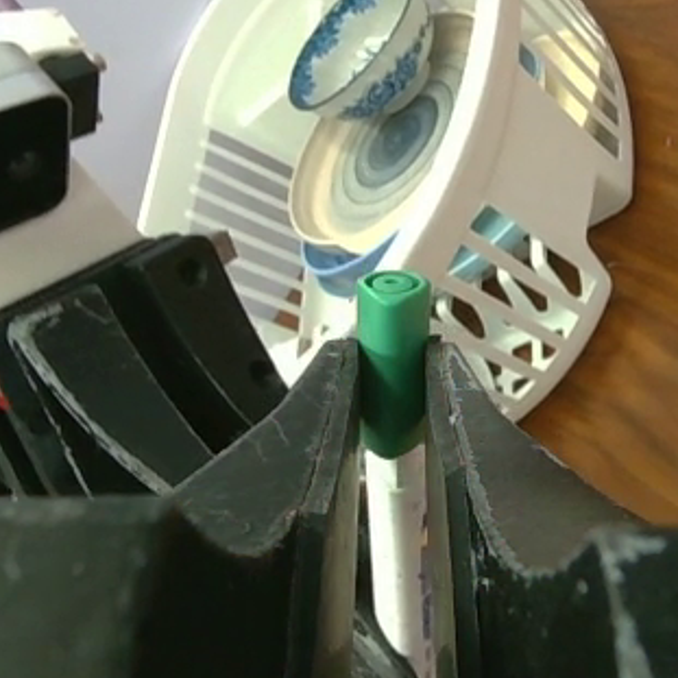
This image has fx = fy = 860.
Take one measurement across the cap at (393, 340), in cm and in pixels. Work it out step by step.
Actual size: about 3.3 cm
Edges: (393, 271), (393, 458)
Apparent size = 458 - 271 = 187 px
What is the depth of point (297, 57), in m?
0.616
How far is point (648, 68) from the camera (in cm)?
52.0
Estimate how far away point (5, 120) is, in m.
0.190
